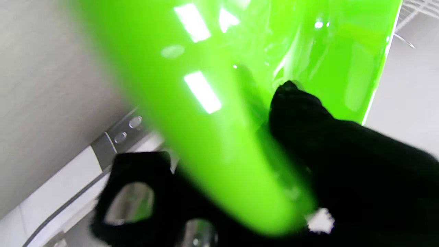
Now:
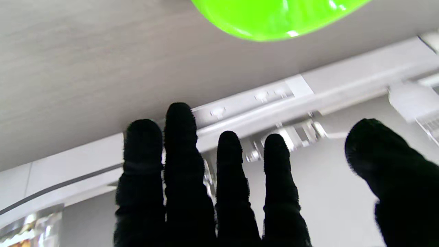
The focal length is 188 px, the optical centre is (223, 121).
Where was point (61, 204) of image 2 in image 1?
[61, 232]
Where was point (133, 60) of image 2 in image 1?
[30, 65]
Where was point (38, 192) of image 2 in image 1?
[36, 228]
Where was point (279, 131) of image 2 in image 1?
hidden
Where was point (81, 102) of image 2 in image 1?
[13, 131]
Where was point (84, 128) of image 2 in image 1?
[44, 154]
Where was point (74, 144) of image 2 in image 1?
[49, 173]
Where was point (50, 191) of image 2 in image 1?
[47, 223]
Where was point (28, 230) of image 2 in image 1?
out of view
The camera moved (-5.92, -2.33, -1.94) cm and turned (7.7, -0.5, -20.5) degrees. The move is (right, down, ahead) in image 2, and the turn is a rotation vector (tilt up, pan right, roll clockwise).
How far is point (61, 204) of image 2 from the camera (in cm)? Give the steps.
In image 1: (61, 232)
Lens distortion: small
Without the rotation = (61, 232) rotated by (-7.7, 0.5, 20.5) degrees = (18, 197)
Disparity in x = 18 − 61 = -43 px
Pixels from centre = 18 − 223 = -205 px
Depth = (focal length × move right − pixels from centre × move ahead) / disparity = (188 × (-5.92) − (-205) × (-1.94)) / (-43) = (-1112.96 − 397.7) / (-43) = -1510.66 / (-43) = 35.1 cm
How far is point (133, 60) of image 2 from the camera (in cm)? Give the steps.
In image 1: (30, 65)
Lens distortion: too large to triangulate
Estimated depth ≈ 21.3 cm
